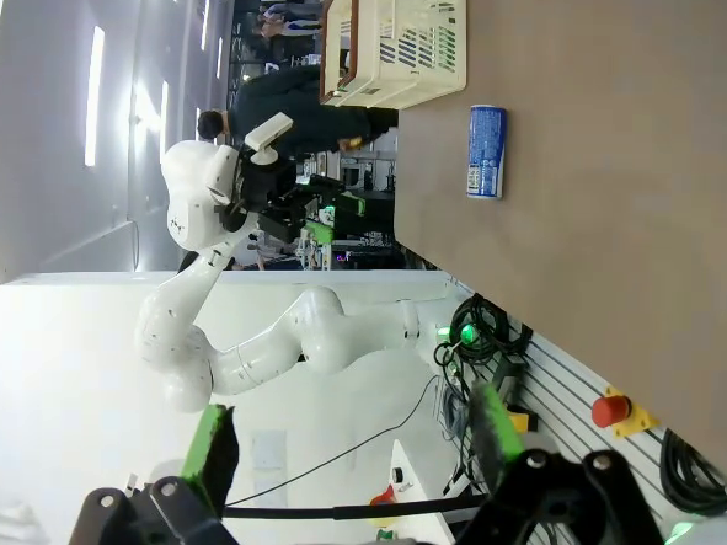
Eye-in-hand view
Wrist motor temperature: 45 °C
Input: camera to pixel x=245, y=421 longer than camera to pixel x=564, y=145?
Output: Yes.
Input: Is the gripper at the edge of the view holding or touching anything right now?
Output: No, its jaws are open and it doesn't seem to be holding anything.
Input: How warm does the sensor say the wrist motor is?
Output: The sensor says the wrist motor is at 45 °C.
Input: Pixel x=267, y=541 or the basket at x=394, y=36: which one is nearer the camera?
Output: That would be the basket at x=394, y=36.
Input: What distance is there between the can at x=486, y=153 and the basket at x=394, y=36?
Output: It's about 26.5 centimetres.
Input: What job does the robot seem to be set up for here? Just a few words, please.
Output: Probably putting a can in a basket
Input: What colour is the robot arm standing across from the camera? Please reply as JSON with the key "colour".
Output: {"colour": "white"}
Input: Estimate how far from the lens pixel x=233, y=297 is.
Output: It's 186.3 centimetres away.
